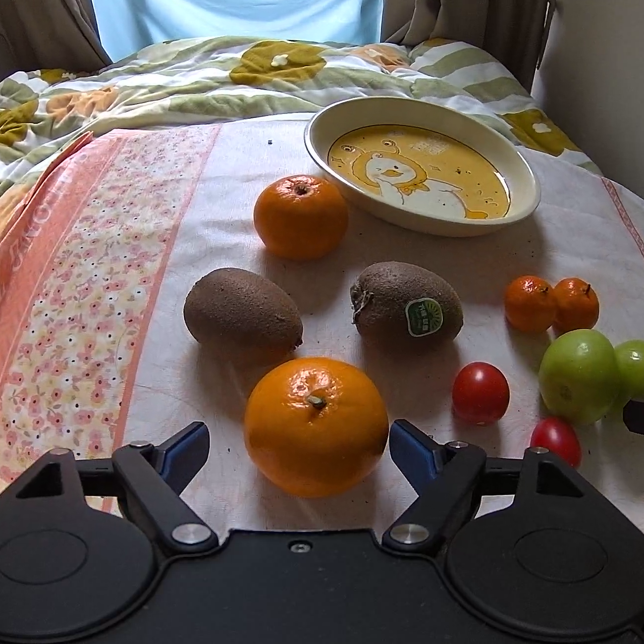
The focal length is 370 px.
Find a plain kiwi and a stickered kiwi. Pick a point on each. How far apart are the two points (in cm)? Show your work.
Plain kiwi: pixel (242, 316), depth ≈ 17.8 cm
Stickered kiwi: pixel (406, 308), depth ≈ 17.2 cm
Offset in the image plane ≈ 7.9 cm
Depth offset = 17.8 - 17.2 = 0.6 cm
Distance = √(offset in the image plane² + depth offset²) = √(7.9² + 0.6²) = 7.9 cm
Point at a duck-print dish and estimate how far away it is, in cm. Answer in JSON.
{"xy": [425, 164], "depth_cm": 28.8}
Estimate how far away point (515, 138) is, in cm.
63.0
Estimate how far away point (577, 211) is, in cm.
27.8
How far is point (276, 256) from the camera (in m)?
0.240
